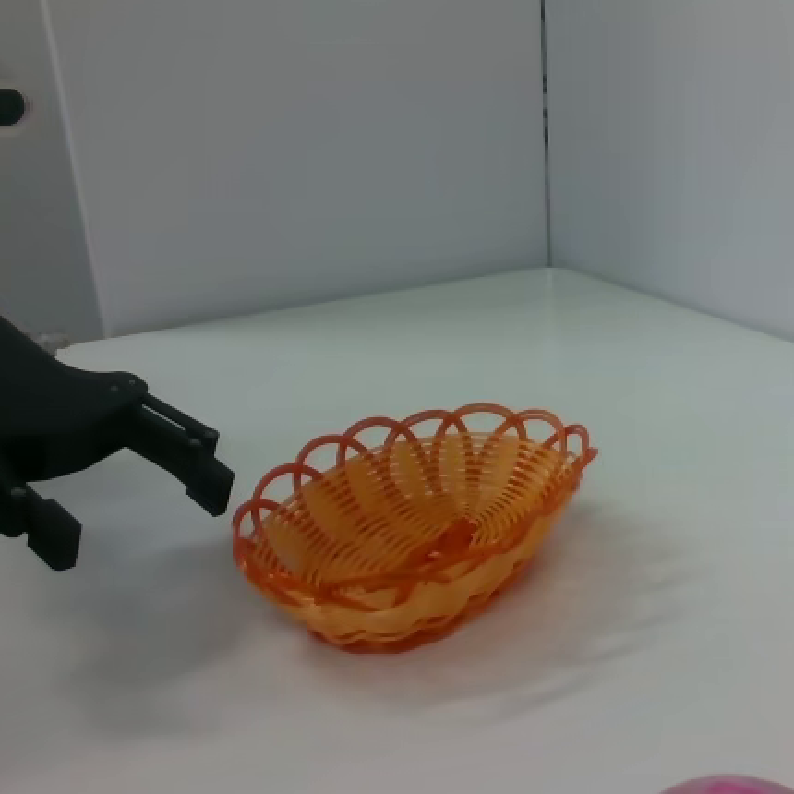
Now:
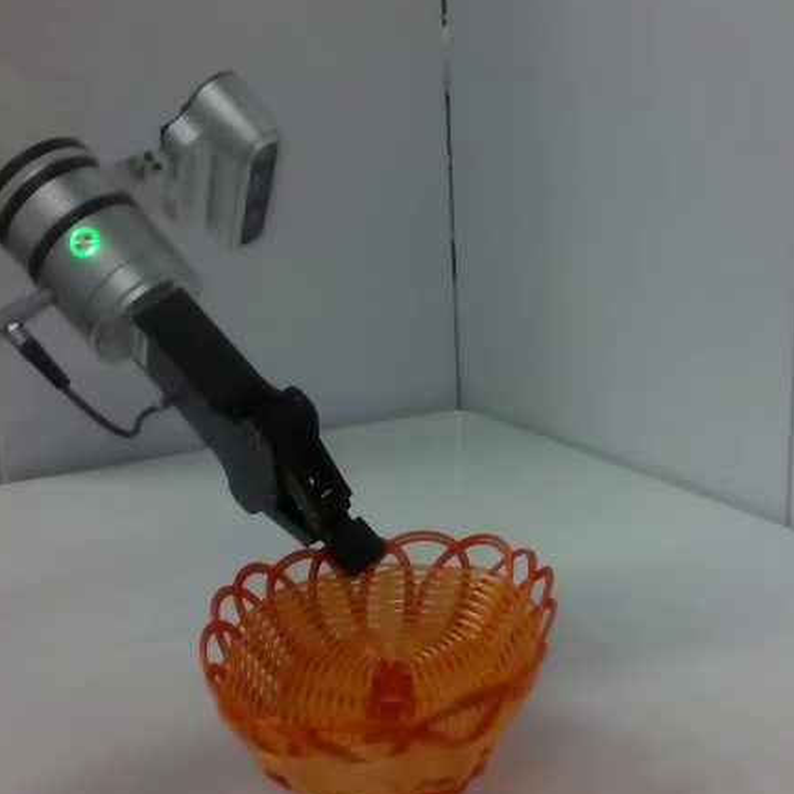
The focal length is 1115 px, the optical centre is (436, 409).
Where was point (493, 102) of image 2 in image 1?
out of view
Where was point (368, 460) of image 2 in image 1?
[459, 317]
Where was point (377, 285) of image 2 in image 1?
[467, 139]
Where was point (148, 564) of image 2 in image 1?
[251, 412]
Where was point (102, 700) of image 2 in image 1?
[217, 531]
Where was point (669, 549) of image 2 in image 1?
[766, 397]
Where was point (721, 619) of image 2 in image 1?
out of view
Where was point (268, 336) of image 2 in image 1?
[358, 194]
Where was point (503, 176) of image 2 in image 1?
[598, 19]
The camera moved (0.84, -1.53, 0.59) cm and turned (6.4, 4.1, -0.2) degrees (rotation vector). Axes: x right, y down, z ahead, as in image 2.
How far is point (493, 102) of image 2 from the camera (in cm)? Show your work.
Same point in image 1: out of view, so can't triangulate
Estimated depth ≈ 91.9 cm
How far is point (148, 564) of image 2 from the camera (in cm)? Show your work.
Same point in image 1: (251, 412)
Lens distortion: small
Without the rotation = (251, 412) rotated by (-6.4, -4.1, 0.2) degrees = (166, 537)
Disparity in y = 537 - 564 = -27 px
Pixels from centre = 537 - 409 = 128 px
Depth = (focal length · move down - pixels from centre · move ahead) / disparity = (1115 · (-1.53) - 128 · 0.59) / (-27) = (-1705.95 - 75.52) / (-27) = -1781.47 / (-27) = 66.0 cm
